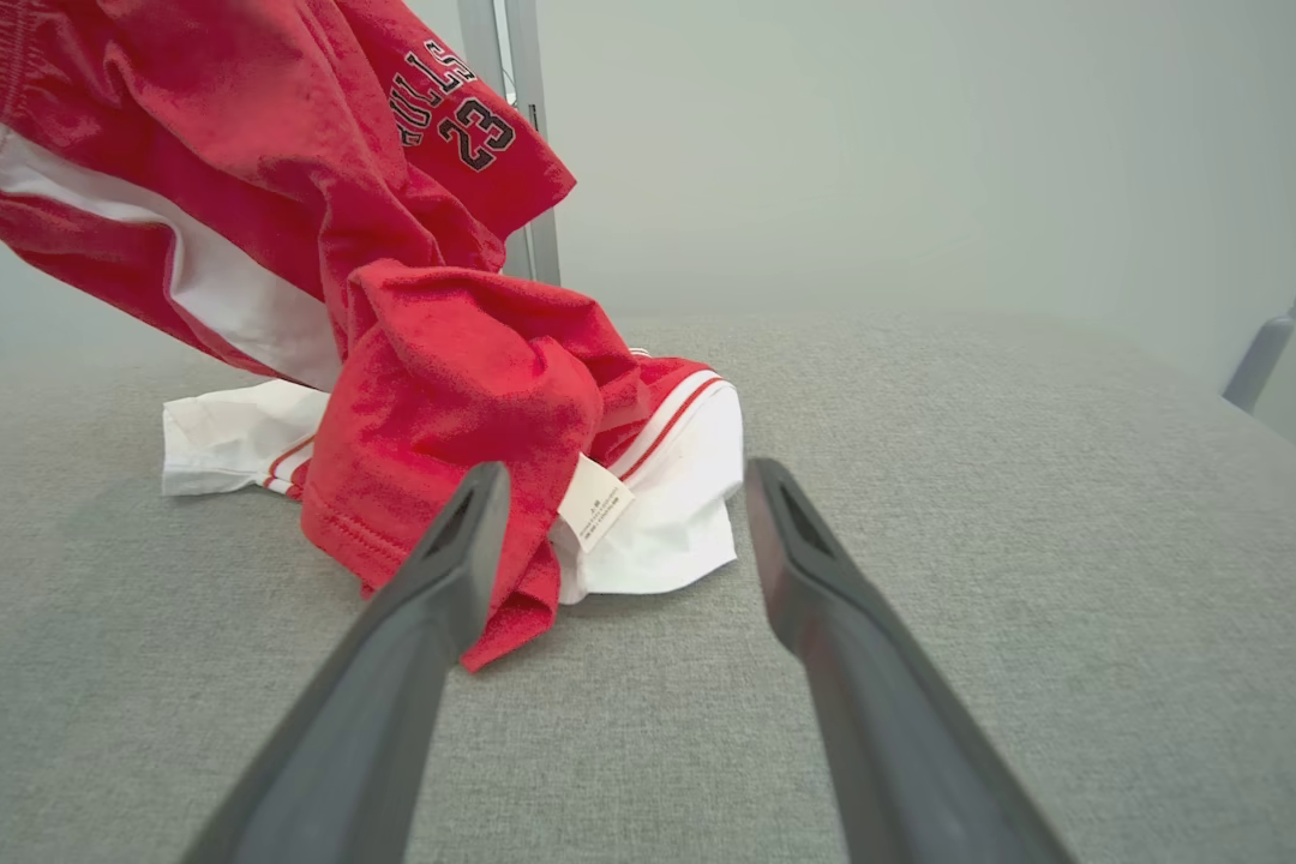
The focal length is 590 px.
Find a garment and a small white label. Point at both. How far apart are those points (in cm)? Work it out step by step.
Garment: pixel (247, 160), depth ≈ 19.3 cm
Small white label: pixel (599, 496), depth ≈ 22.0 cm
Offset across the image ≈ 16.3 cm
Depth offset = 22.0 - 19.3 = 2.7 cm
Total distance = √(offset across the image² + depth offset²) = √(16.3² + 2.7²) = 16.5 cm
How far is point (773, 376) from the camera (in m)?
0.391
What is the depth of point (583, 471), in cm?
22.5
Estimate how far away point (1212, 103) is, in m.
0.625
